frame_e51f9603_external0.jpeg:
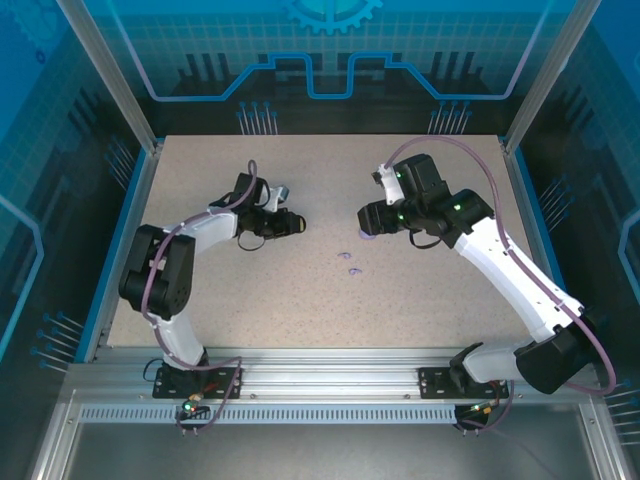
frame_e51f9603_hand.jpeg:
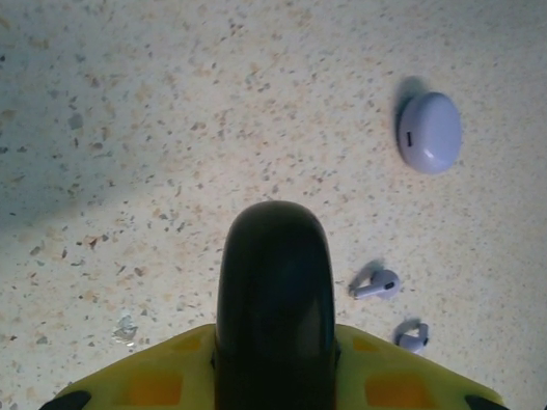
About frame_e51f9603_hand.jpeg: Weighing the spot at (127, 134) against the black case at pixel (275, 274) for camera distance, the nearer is the black case at pixel (275, 274).
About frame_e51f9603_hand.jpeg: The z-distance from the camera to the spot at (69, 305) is 13 cm.
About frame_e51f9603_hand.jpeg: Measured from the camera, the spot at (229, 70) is 16 cm away.
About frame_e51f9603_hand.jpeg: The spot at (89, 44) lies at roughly 13 cm from the camera.
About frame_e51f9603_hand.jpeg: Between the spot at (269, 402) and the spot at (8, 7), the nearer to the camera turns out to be the spot at (269, 402).
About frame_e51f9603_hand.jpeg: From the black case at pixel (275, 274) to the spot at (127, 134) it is 10 cm.
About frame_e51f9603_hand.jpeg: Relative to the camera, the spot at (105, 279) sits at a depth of 13 cm.
